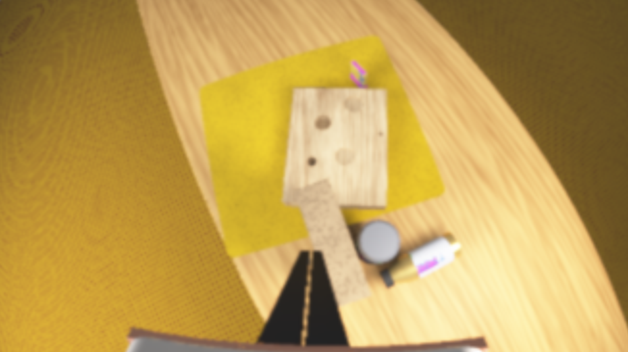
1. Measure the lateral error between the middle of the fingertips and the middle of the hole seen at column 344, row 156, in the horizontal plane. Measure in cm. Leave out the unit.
17.3
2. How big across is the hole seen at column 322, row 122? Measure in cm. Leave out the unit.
2.9
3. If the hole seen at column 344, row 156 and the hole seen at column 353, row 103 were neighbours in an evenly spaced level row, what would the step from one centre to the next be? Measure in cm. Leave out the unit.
9.8
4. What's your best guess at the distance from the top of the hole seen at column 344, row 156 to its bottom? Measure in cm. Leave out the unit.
0.6
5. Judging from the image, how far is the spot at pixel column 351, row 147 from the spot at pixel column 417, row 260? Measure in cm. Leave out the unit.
20.7
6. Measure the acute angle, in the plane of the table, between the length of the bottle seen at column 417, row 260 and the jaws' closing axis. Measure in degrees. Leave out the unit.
25
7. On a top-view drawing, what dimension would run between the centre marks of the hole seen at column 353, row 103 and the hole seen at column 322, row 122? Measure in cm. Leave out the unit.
6.3
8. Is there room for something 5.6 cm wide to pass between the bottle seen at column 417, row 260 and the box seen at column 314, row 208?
No
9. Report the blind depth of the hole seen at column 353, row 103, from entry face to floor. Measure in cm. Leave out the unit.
0.7
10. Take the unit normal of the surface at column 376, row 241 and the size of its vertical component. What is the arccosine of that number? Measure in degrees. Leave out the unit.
0
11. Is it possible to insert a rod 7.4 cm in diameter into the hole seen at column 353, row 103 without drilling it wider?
No
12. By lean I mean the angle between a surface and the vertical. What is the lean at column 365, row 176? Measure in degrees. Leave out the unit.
90
